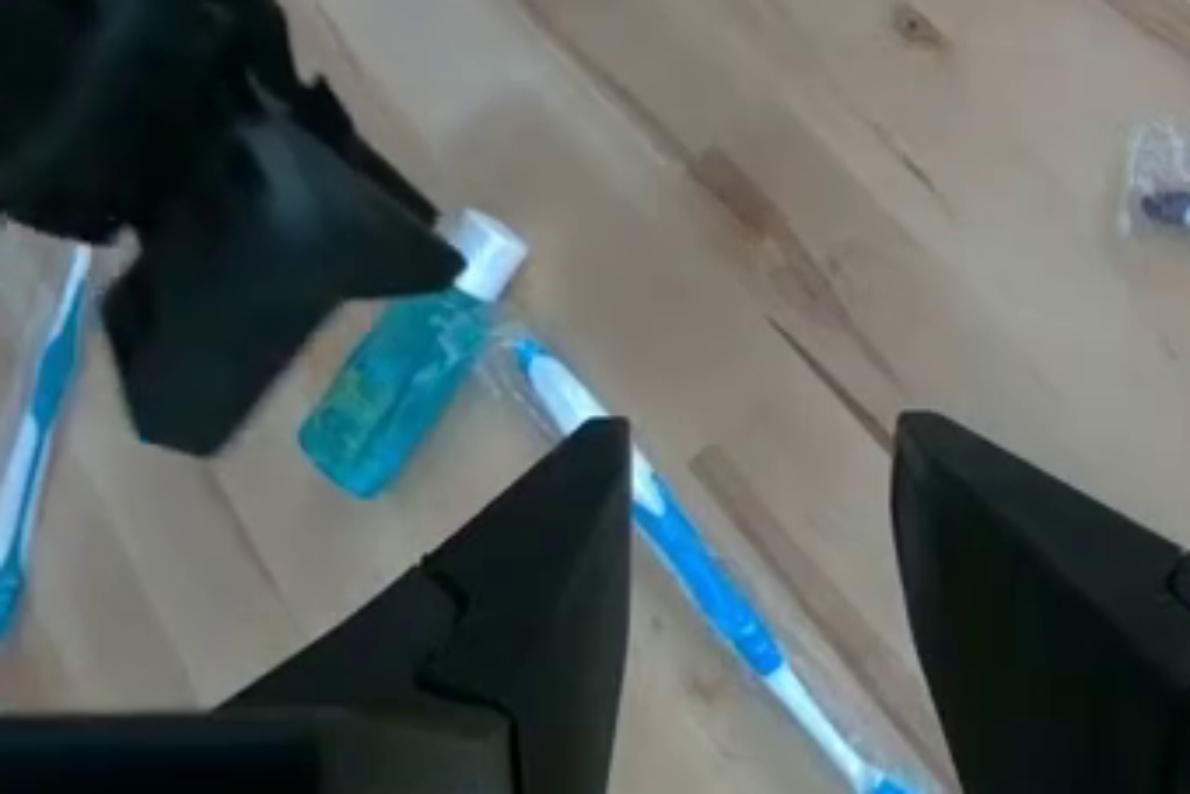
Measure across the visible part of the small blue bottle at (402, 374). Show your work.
Physical size ≈ 9.0 cm
Edge pixels: (332, 476), (503, 228)
Size in the image = √((503 - 332)² + (476 - 228)²) = 301 px
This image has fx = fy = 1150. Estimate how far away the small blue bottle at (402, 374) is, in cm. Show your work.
Distance from the camera = focal length · physical size / size in the image = 1150 · 9.0 / 301 = 34.4 cm
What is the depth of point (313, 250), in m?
0.19
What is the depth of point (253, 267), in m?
0.19
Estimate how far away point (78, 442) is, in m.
0.41
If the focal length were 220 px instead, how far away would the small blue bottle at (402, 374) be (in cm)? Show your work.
Distance from the camera = focal length · physical size / size in the image = 220 · 9.0 / 301 = 6.6 cm
